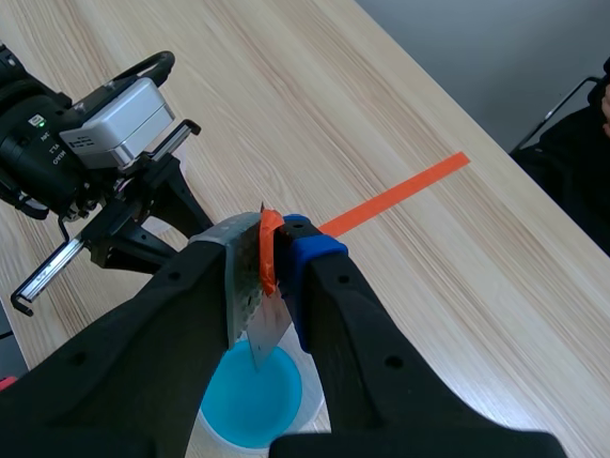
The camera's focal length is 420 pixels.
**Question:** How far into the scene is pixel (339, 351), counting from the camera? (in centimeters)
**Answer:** Approx. 8 cm

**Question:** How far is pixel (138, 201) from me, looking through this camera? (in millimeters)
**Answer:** Approx. 269 mm

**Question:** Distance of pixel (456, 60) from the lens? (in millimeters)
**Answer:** Approx. 984 mm

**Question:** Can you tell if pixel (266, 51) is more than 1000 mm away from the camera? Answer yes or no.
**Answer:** No

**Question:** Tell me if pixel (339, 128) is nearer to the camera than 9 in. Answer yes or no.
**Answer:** No

